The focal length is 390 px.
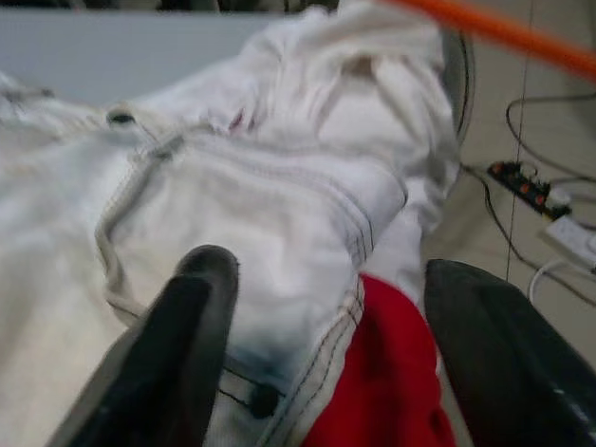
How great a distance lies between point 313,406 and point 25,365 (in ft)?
0.29

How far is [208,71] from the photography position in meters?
0.33

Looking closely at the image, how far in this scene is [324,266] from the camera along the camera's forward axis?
0.13 metres

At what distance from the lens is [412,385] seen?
0.12m

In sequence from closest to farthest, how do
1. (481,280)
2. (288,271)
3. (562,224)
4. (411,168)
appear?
(481,280)
(288,271)
(411,168)
(562,224)

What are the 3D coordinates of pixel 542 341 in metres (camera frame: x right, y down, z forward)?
(0.041, 0.020, 0.064)

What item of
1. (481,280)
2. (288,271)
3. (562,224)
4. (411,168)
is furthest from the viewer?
(562,224)

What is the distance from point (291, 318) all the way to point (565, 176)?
1118mm

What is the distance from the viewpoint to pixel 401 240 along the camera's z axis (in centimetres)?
20.4

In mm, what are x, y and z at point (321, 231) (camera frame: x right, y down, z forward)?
(8, 3, 136)

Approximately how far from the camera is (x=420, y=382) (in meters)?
0.12

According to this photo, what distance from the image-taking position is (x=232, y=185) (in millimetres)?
159

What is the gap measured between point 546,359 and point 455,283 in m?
0.03

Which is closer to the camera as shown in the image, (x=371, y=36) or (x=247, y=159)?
(x=247, y=159)

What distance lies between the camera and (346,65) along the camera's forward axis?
282 millimetres

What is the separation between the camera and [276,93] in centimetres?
28.4

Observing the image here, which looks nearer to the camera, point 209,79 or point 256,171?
point 256,171

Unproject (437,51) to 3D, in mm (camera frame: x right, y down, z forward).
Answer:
(96, -119, 266)

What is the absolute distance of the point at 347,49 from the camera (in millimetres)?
284

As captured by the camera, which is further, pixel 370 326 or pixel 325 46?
pixel 325 46

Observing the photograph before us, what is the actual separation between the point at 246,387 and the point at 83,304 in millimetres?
65

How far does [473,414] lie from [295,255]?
73 mm

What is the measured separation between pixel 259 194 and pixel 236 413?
3.16 inches
